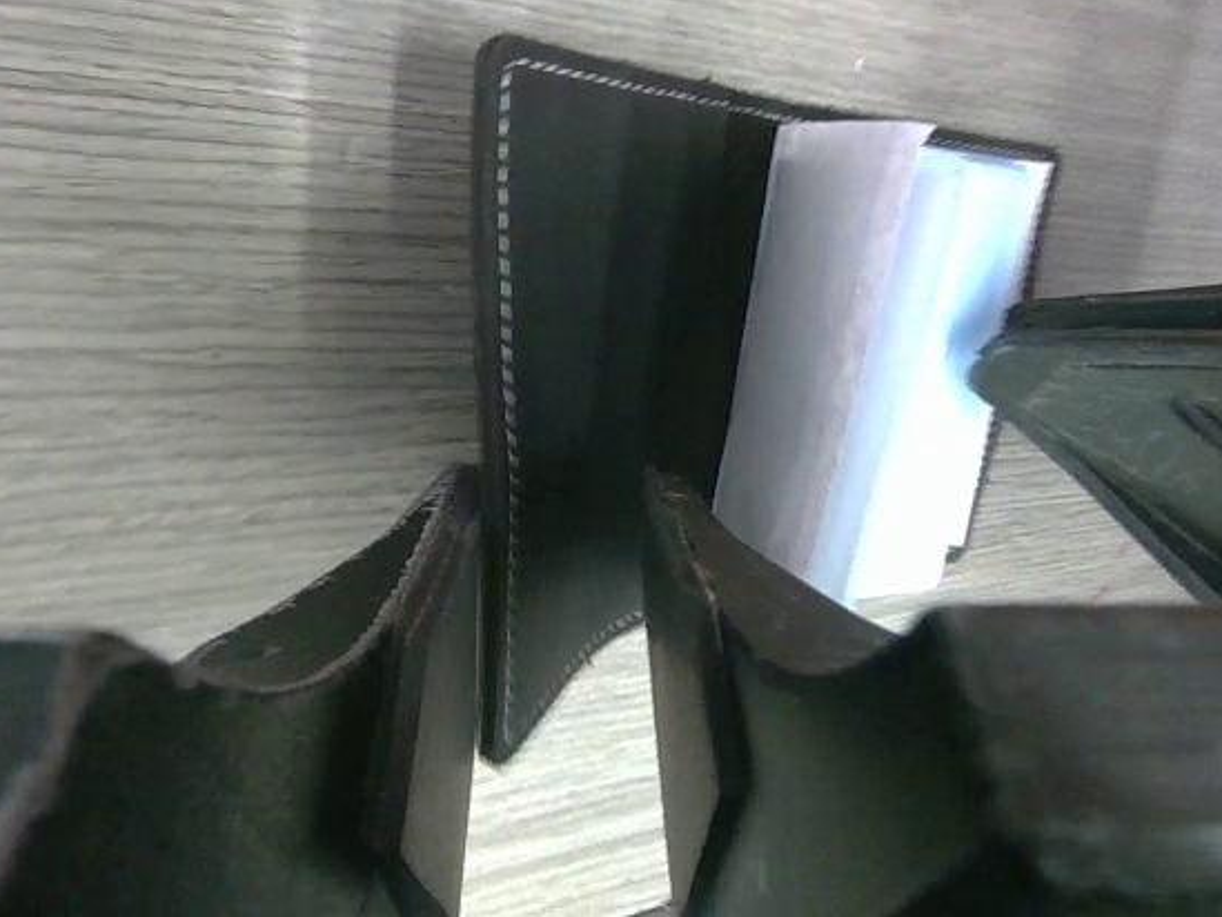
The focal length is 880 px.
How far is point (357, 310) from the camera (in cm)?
14.4
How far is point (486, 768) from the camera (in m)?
0.182
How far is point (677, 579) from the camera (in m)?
0.101
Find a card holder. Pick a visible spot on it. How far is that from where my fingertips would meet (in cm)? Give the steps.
Where the fingertips would meet: at (563, 495), depth: about 14.9 cm
Card holder: at (617, 172), depth: about 13.8 cm
Forward = object depth - fingertip depth = 13.8 - 14.9 = -1.1 cm
Right of the fingertips: about 0.9 cm
Down from the fingertips: about -5.2 cm
Distance = sqrt(forward^2 + right^2 + down^2) = sqrt((-1.1)^2 + 0.9^2 + (-5.2)^2) = 5.4 cm
